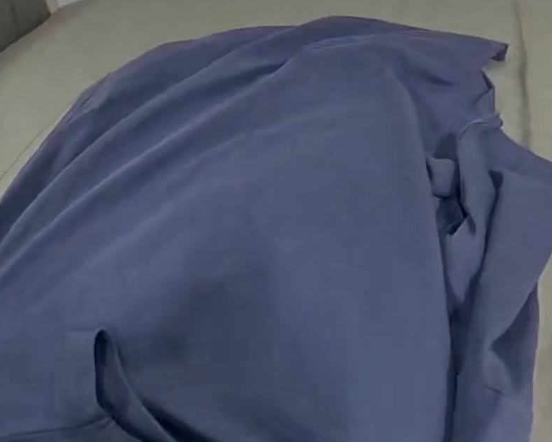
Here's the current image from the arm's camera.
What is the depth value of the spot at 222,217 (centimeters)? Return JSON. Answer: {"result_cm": 24.8}
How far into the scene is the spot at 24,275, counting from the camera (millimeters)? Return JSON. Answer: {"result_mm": 247}
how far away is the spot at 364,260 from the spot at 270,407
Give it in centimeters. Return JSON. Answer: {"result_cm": 9.6}
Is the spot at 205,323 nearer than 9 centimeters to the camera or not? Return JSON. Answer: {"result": false}
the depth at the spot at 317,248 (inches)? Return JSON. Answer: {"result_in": 8.9}
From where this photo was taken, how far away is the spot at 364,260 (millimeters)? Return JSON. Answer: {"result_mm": 217}
